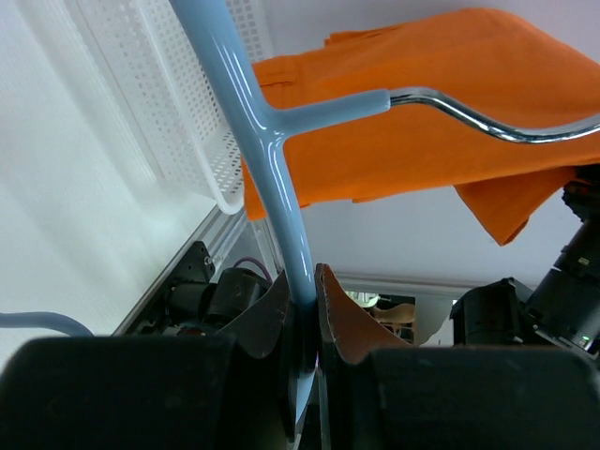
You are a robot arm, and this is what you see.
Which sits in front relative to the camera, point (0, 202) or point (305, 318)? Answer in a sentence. The nearer one is point (305, 318).
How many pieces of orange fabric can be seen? There is one piece of orange fabric.
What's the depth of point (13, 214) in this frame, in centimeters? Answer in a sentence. The depth is 31.8 centimetres.
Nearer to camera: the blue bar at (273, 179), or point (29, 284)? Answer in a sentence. I'd say the blue bar at (273, 179).
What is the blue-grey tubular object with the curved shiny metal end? It looks like a clothes hanger with a metal hook.
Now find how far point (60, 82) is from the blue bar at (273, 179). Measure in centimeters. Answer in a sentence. They're about 38.0 centimetres apart.
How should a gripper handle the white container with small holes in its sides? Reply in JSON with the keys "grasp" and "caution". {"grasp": "pinch the rim firmly from above", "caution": "keep it level and avoid squeezing the thin sides hard"}
